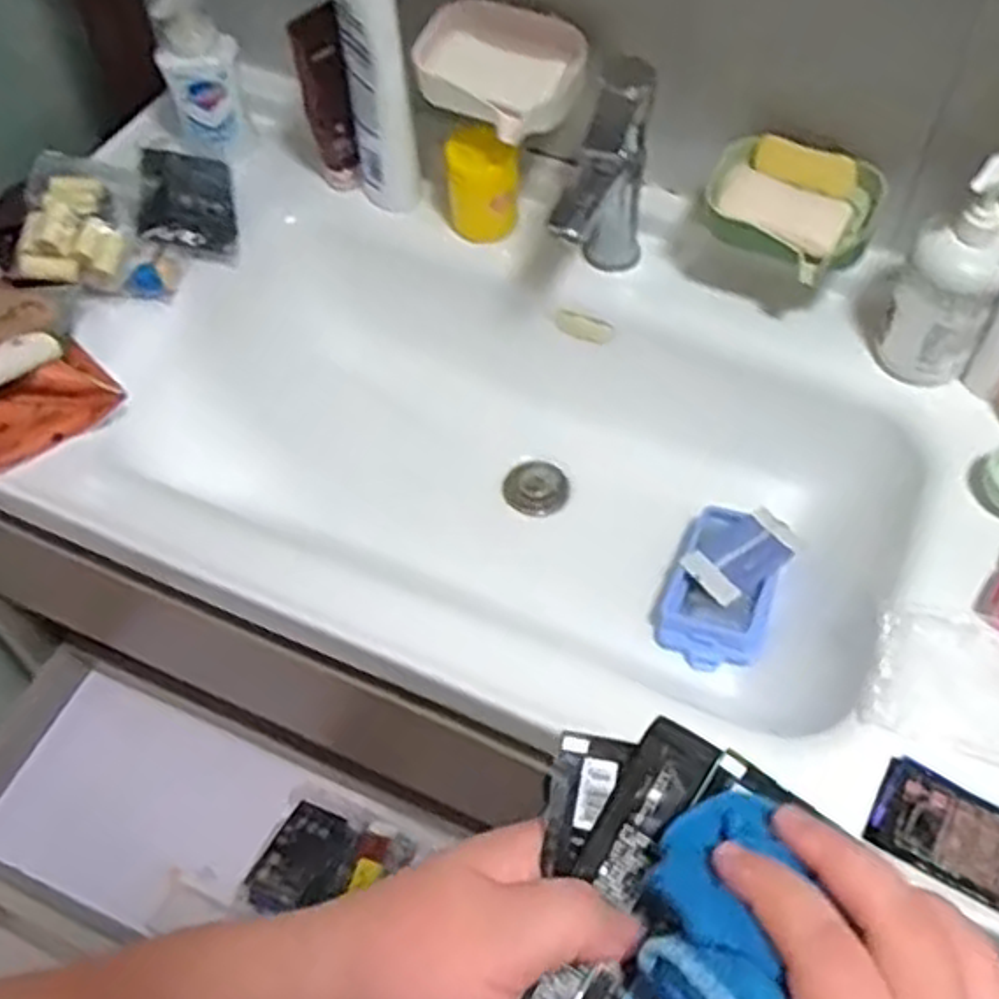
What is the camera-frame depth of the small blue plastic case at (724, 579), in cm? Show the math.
Edges: (758, 508), (701, 671)
Actual size parallel to the image plane ≈ 14.0 cm
Apparent size = √((758 - 701)² + (671 - 508)²) = 173 px
Focal length ≈ 1020 px
Distance from the camera = focal length · actual size / apparent size = 1020 · 14.0 / 173 = 82.5 cm
